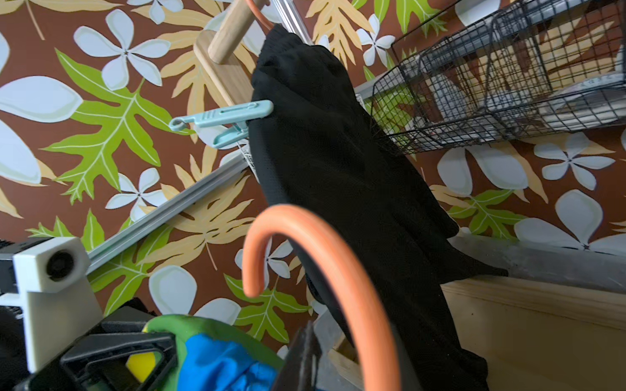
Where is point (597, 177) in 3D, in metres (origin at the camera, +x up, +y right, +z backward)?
(0.025, 0.437, -0.400)

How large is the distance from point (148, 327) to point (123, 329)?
32 millimetres

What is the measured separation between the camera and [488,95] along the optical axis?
1.456ft

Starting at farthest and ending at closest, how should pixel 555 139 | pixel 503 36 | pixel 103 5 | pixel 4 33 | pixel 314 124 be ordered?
1. pixel 103 5
2. pixel 4 33
3. pixel 555 139
4. pixel 503 36
5. pixel 314 124

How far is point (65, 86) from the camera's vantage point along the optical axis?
1.755ft

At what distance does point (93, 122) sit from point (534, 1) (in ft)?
2.374

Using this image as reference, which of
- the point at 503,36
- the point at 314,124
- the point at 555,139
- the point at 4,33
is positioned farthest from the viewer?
the point at 4,33

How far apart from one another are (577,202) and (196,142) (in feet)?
2.406

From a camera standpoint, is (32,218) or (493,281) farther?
(32,218)

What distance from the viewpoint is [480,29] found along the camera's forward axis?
378 millimetres

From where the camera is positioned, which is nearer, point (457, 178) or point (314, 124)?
point (314, 124)

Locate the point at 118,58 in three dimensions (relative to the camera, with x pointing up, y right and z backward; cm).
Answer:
(24.8, -37.3, -57.0)

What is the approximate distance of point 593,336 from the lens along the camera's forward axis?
1.164ft

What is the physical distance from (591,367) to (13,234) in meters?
0.867

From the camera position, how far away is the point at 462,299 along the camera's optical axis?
0.516 meters

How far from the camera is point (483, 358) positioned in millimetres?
399

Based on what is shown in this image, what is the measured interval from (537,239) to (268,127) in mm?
604

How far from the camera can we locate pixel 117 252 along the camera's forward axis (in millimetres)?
555

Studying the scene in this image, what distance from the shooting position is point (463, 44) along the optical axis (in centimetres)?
40.8

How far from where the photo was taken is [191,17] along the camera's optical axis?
62.7cm

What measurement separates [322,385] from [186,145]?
529 millimetres

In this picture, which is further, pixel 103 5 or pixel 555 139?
pixel 103 5

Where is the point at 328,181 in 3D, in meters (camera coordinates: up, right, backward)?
(0.012, 0.015, -0.251)
